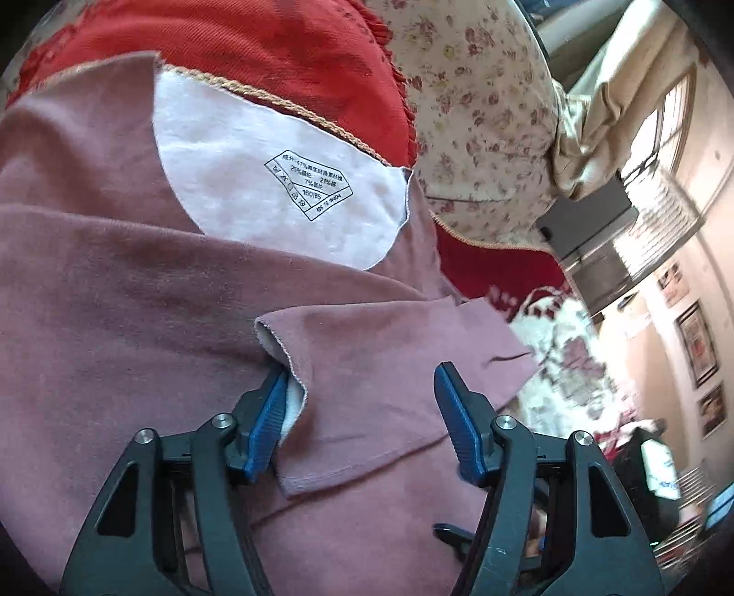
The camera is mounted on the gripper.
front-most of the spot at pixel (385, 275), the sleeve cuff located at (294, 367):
the sleeve cuff located at (294, 367)
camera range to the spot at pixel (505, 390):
22 cm
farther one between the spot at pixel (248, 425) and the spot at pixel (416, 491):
the spot at pixel (416, 491)
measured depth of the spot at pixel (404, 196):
20 cm
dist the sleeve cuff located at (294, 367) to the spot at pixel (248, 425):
3 cm
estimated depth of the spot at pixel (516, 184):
53 cm
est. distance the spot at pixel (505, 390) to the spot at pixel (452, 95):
44 cm
